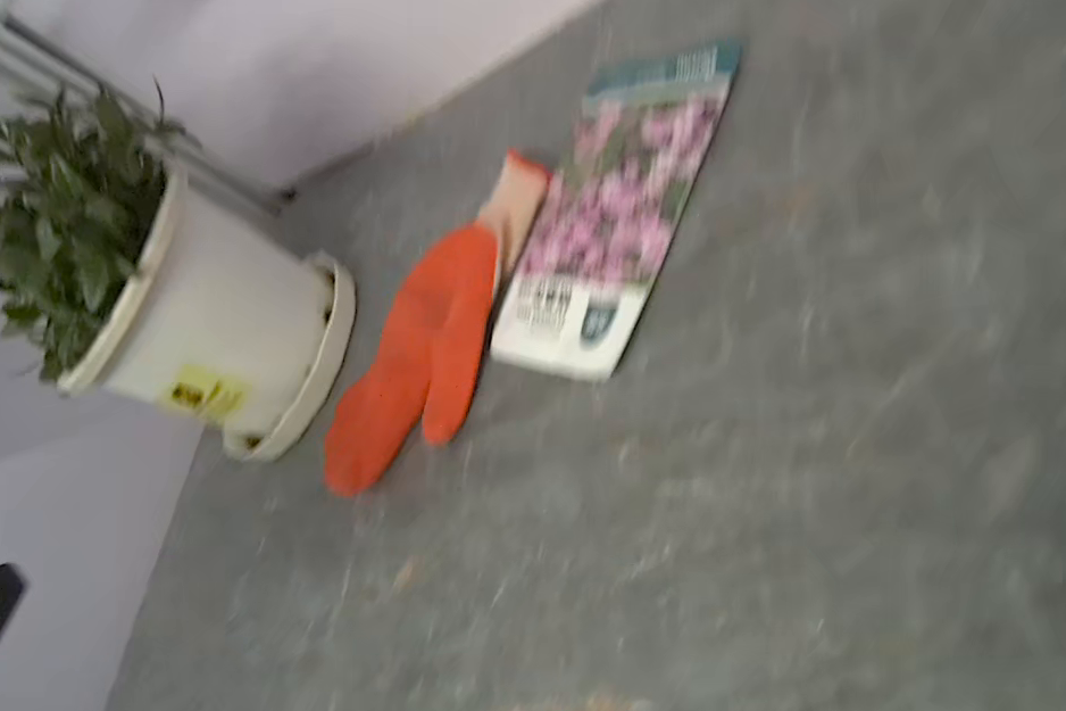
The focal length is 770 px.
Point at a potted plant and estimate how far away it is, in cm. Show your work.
Position in the image: (160, 302)
Edge pixels: (41, 377), (211, 201)
Size in pixels = sqrt((211 - 41)^2 + (377 - 201)^2) = 245 px
True size ≈ 15.9 cm
Distance = focal length * true size / size in pixels = 770 * 15.9 / 245 = 50.0 cm
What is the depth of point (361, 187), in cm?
67.3
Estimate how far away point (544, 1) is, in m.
0.550
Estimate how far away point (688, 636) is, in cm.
27.8
